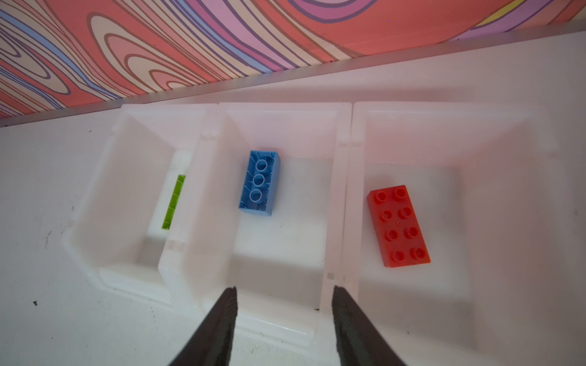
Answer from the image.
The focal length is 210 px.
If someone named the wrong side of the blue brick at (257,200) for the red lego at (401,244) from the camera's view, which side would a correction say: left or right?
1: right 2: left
1
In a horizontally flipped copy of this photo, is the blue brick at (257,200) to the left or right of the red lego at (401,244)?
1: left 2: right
2
